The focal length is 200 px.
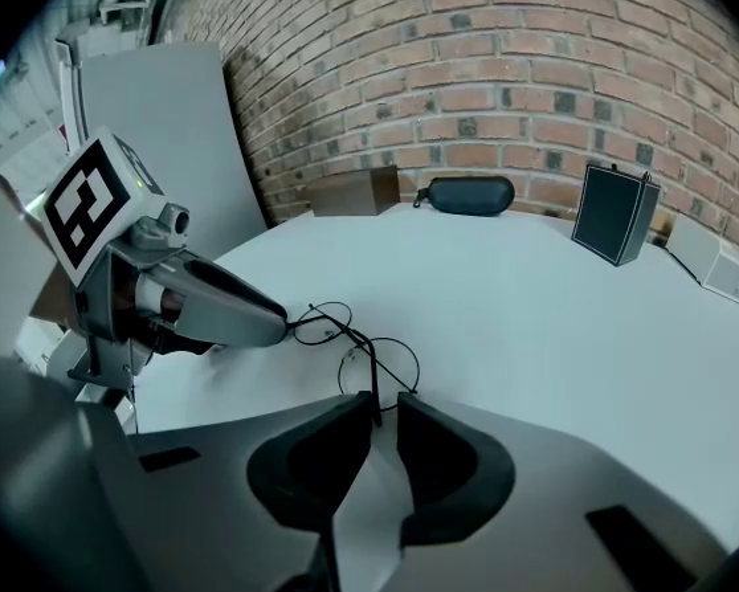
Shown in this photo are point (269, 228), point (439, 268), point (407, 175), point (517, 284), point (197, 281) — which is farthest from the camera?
point (269, 228)

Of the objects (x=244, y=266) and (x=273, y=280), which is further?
(x=244, y=266)

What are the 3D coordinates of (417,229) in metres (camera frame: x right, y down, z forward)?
(0.080, -0.111, 0.319)

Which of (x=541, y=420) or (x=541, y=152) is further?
(x=541, y=152)

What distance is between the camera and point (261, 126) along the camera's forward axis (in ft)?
1.80

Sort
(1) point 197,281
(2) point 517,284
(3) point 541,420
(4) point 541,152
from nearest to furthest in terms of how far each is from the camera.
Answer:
1. (3) point 541,420
2. (1) point 197,281
3. (2) point 517,284
4. (4) point 541,152

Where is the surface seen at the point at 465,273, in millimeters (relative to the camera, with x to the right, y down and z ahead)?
(104, -25, 203)

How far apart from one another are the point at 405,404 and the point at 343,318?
0.349 feet

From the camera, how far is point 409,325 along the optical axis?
0.16 m

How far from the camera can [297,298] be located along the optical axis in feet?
0.74

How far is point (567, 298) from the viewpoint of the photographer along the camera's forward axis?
141 mm

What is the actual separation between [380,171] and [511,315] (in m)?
0.39

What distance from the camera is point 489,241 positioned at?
249mm

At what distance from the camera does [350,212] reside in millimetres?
444

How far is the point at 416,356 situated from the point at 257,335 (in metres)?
0.12

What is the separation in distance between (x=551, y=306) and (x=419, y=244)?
0.18 metres

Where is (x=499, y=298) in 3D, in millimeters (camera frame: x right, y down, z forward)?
(120, 3, 163)

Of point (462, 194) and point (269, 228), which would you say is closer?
point (462, 194)

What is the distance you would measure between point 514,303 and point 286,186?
0.80 meters

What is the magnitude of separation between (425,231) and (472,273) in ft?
0.46

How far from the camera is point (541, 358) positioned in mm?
110

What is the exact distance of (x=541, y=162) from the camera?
0.869 feet

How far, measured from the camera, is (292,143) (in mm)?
542
